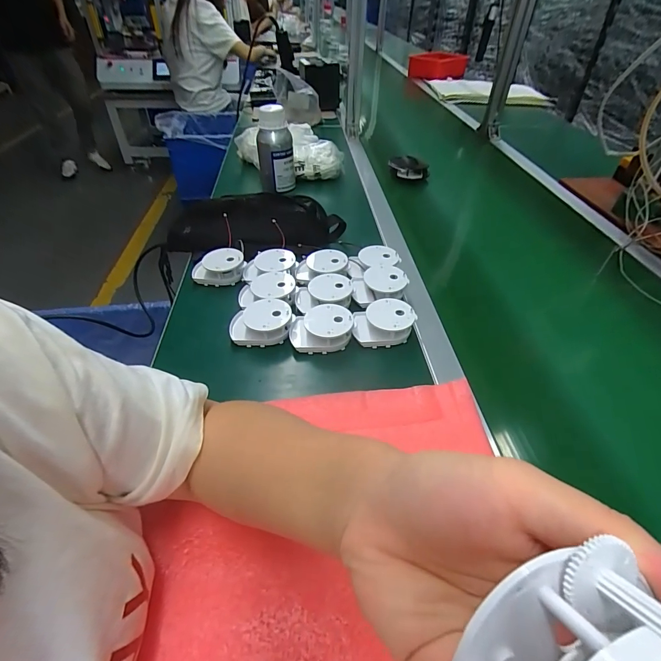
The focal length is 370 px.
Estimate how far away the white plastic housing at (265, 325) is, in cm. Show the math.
Opposite edges: (230, 321), (292, 321)
Physical size ≈ 8.5 cm
Size in the image = 292 − 230 = 62 px
Depth = focal length × physical size / size in the image = 370 × 8.5 / 62 = 50.7 cm
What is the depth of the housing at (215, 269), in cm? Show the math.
Opposite edges: (192, 270), (243, 270)
Physical size ≈ 8.4 cm
Size in the image = 243 − 192 = 51 px
Depth = focal length × physical size / size in the image = 370 × 8.4 / 51 = 60.9 cm
